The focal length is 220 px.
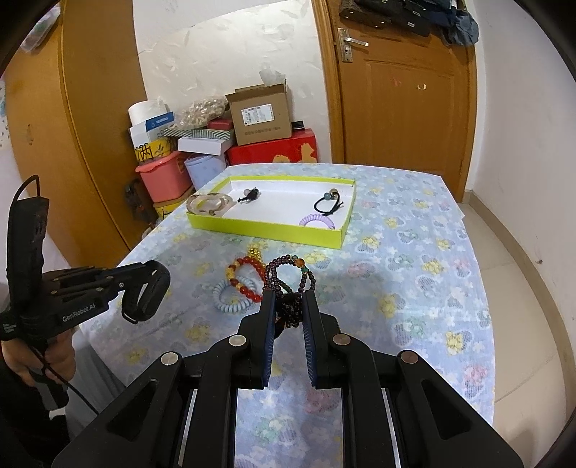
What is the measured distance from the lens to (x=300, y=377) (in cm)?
17.4

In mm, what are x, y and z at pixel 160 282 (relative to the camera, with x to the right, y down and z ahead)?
(-111, 36, 170)

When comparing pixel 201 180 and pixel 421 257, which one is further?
pixel 201 180

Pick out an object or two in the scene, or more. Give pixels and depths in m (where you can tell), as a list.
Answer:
- lime-green tray (266,230): 0.321 m
- dark beaded bracelet (288,275)
- pale blue coil tie (230,299)
- black band (144,299)
- red bead bracelet (248,277)

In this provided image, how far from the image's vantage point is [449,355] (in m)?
0.15

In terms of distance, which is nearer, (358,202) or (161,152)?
(358,202)

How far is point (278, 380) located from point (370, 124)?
110.8cm

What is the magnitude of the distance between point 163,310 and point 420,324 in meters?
0.31

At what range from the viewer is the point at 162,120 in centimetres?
84.5

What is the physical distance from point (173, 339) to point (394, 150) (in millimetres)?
1203

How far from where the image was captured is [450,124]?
0.85 m

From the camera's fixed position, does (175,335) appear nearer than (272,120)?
Yes

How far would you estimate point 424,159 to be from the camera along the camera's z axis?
3.307 feet

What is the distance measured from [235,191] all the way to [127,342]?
37.7cm

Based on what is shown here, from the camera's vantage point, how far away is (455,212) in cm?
31.5

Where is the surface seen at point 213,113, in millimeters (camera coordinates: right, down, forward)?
(-302, -526, 767)

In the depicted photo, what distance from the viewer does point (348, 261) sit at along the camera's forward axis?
276 mm

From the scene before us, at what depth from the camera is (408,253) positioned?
26.7cm
